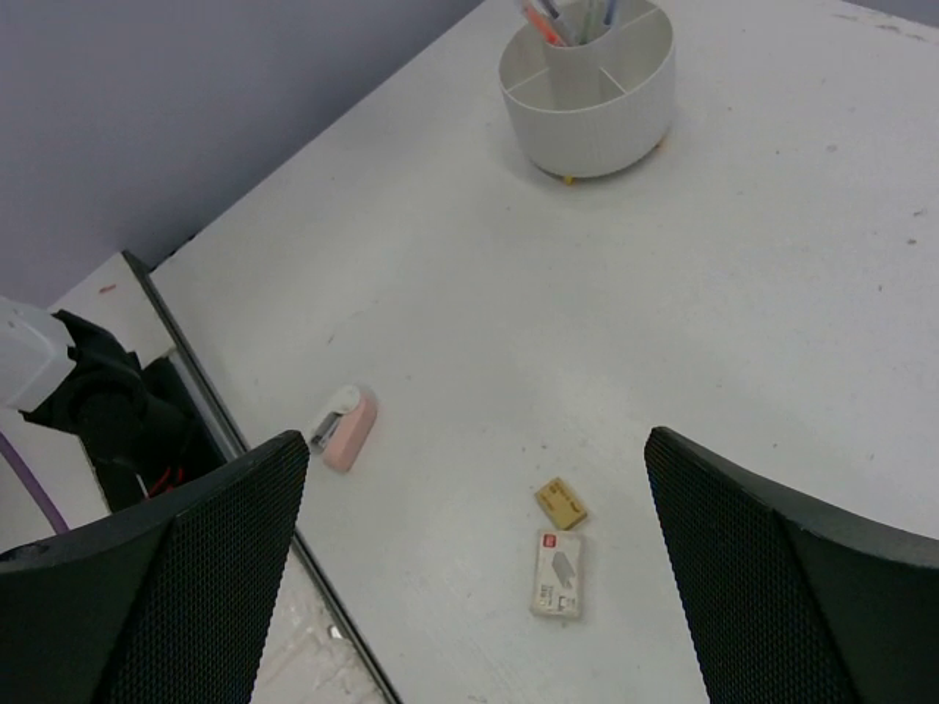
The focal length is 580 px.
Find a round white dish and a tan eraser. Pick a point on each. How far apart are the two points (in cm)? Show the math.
Round white dish: at (587, 129), depth ~ 46.5 cm
Tan eraser: at (561, 502), depth ~ 40.0 cm
Gap in the image plane ~ 28.7 cm
Depth gap = 46.5 - 40.0 = 6.5 cm
Straight-line distance = sqrt(gap in the image plane**2 + depth gap**2) = sqrt(28.7**2 + 6.5**2) = 29.4 cm
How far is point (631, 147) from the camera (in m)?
0.490
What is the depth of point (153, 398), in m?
0.477
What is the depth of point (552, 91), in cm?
49.5
